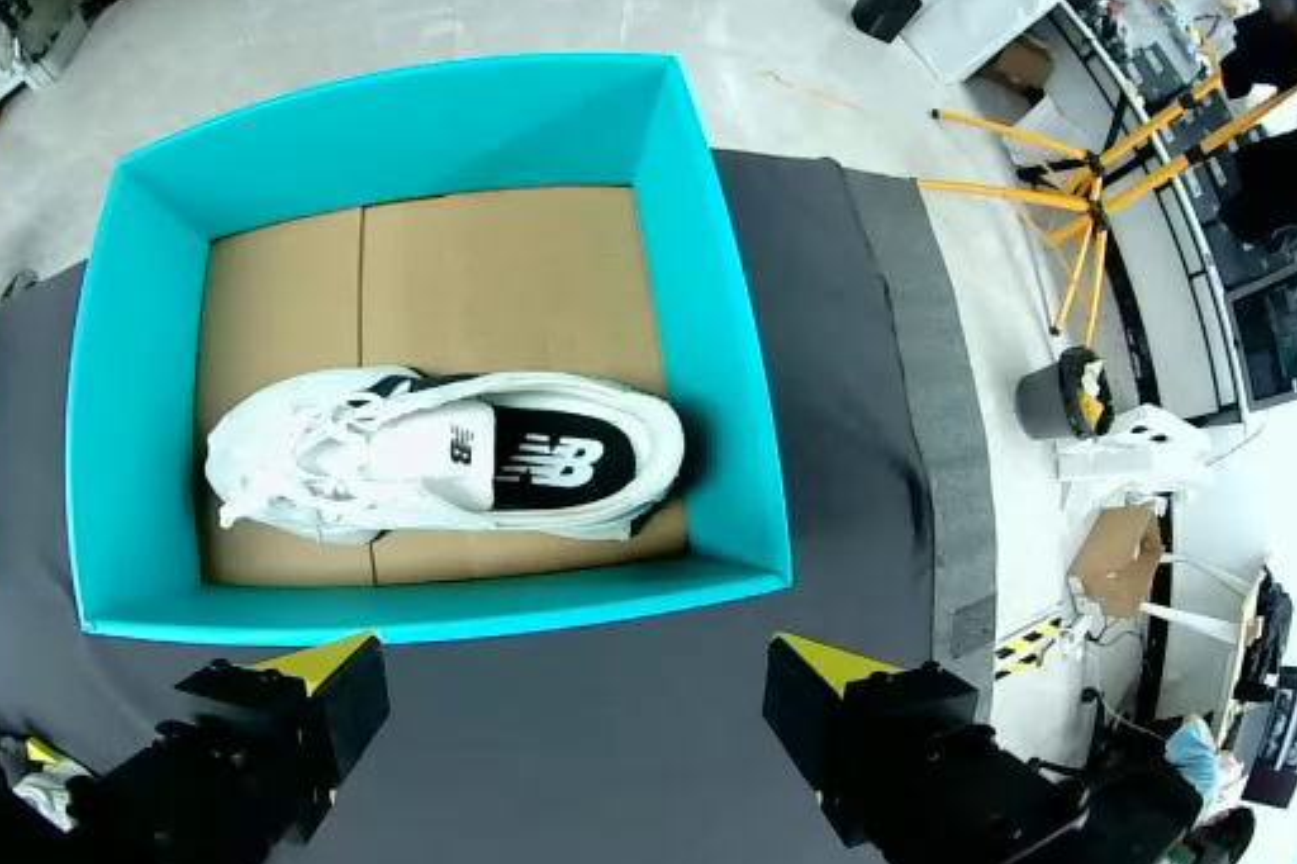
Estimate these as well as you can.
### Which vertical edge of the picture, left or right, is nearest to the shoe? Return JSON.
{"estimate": "left"}

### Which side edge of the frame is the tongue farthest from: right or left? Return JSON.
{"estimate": "right"}

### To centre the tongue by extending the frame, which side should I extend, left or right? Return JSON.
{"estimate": "left"}

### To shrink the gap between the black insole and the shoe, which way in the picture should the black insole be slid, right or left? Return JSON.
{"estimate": "left"}

